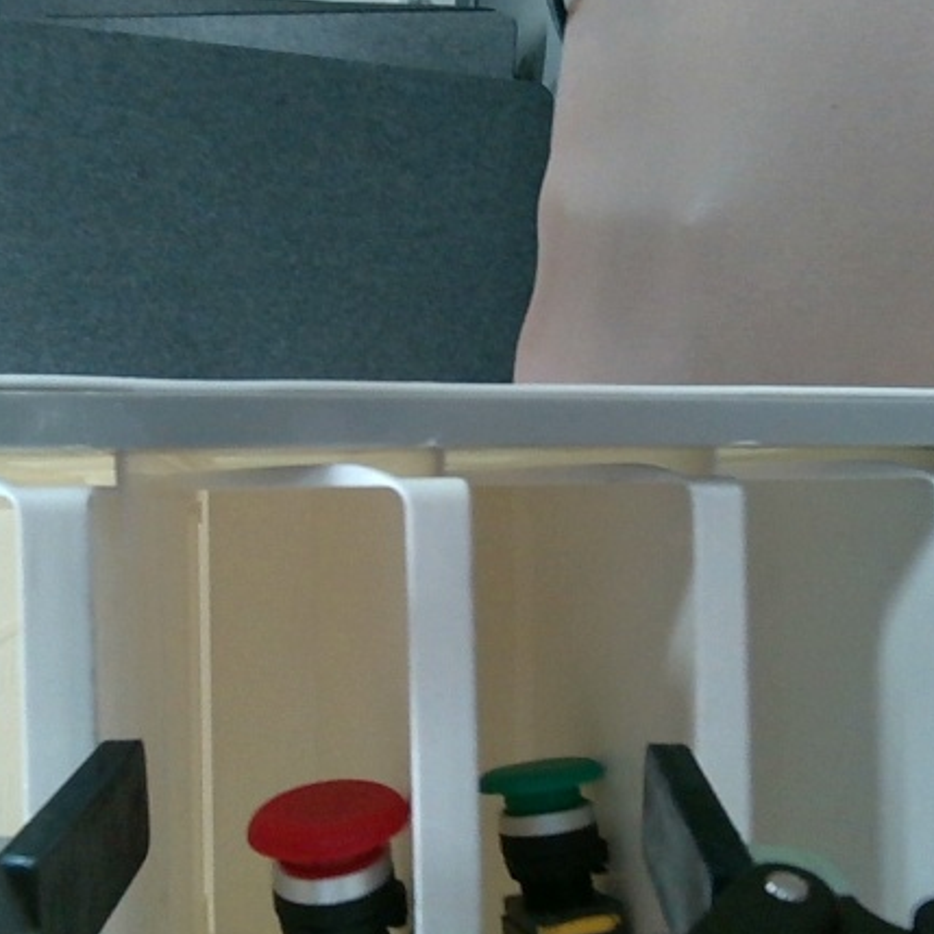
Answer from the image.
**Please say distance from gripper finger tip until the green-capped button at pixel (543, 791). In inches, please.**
Approx. 3.6 inches.

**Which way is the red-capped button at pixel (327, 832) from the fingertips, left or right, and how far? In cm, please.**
Left by 1.9 centimetres.

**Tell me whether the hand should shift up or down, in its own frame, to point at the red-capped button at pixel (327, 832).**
Down.

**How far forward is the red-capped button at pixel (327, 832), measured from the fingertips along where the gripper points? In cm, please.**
Approx. 3.9 centimetres.

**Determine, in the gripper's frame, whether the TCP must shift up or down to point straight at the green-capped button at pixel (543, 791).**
Down.

